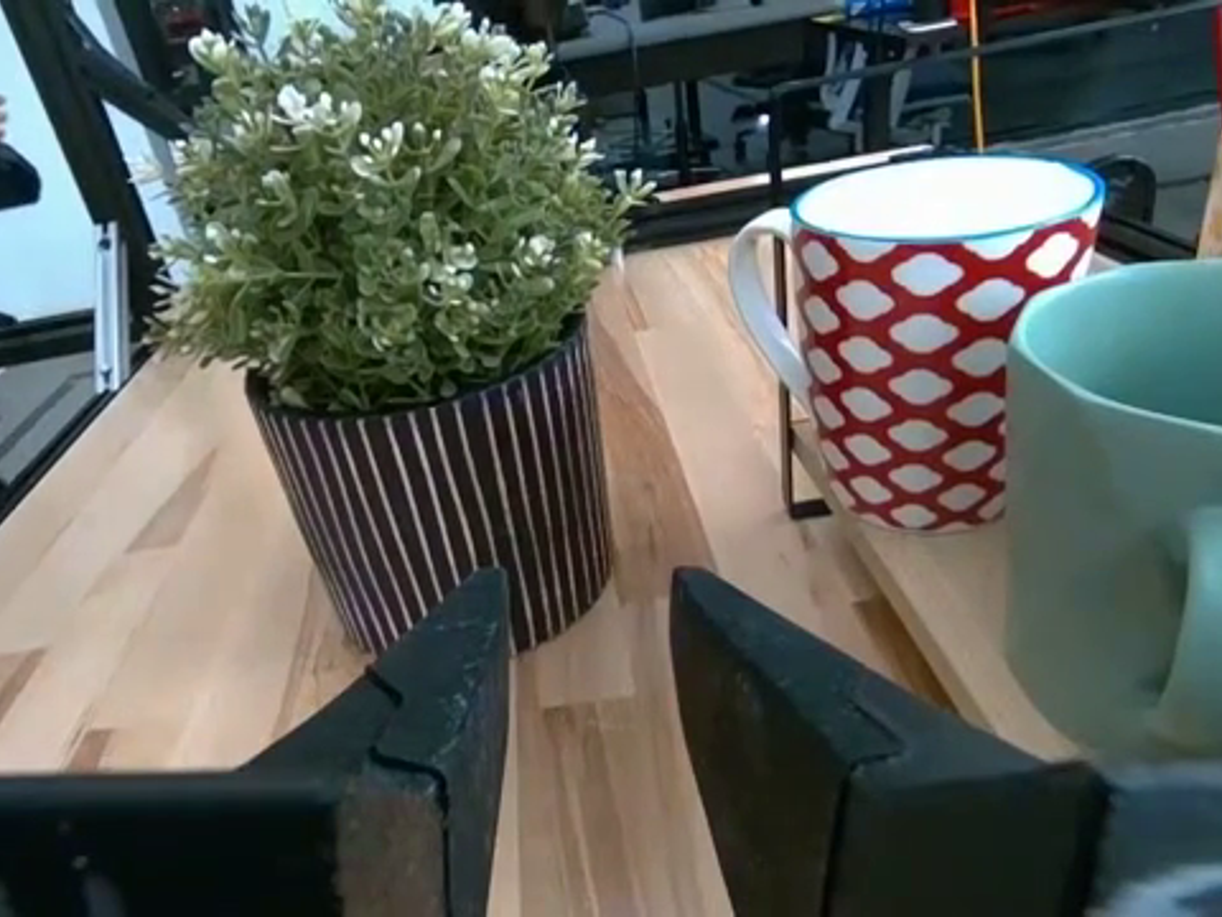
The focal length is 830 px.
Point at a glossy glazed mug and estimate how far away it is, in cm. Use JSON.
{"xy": [930, 240], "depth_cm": 22.1}
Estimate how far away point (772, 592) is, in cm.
33.7
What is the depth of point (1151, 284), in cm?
19.9
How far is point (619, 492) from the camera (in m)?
0.417
